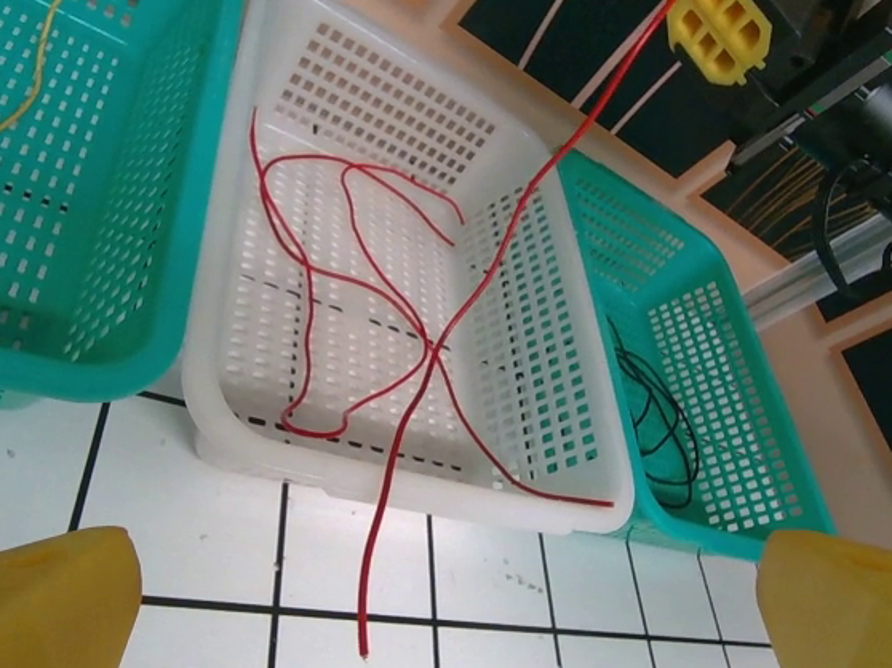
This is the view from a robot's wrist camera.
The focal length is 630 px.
[INFO] forward reach from the jaw tips to the white basket @ (x=336, y=87): 436 mm
[INFO] the white basket @ (x=336, y=87) lateral side vs the fingertips: left
